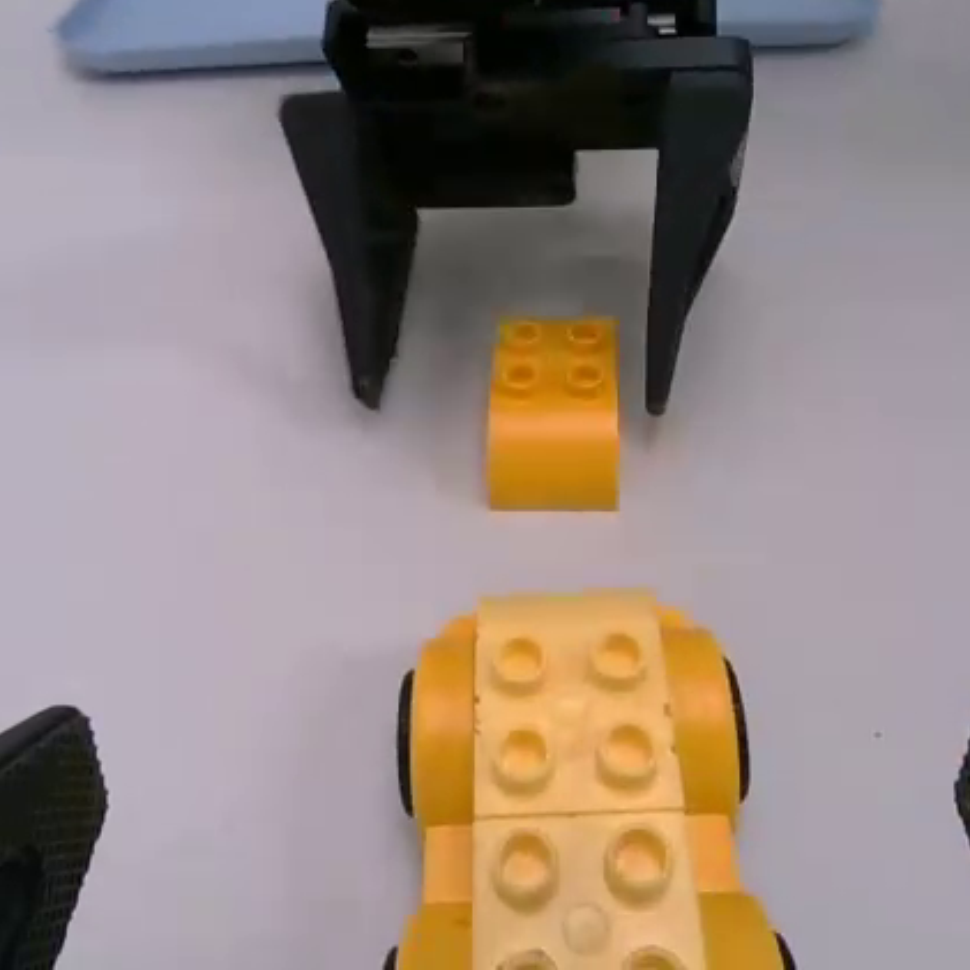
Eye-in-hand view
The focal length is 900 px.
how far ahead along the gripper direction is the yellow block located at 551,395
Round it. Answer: Approx. 13 centimetres.
